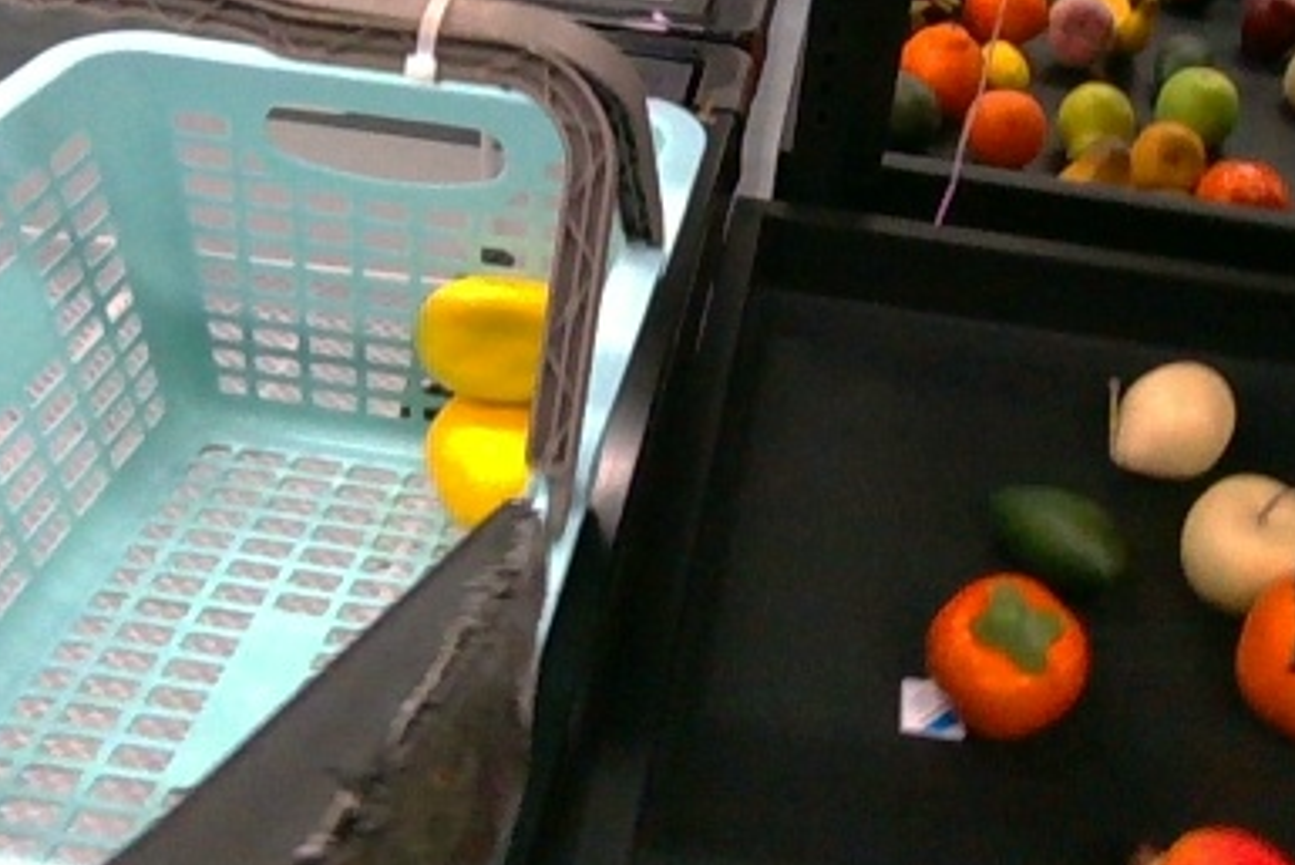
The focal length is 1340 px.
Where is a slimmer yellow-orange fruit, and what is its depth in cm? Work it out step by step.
Location: (482, 324)
Edges: (482, 277), (482, 402)
Span in pixels = 402 - 277 = 125 px
Physical span ~ 5.2 cm
Distance from the camera = focal length * physical span / span in pixels = 1340 * 5.2 / 125 = 55.7 cm
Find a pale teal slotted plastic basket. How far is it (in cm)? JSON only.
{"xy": [72, 392], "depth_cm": 55.1}
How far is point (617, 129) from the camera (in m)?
0.36
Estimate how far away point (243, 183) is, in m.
0.59
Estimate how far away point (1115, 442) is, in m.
0.93
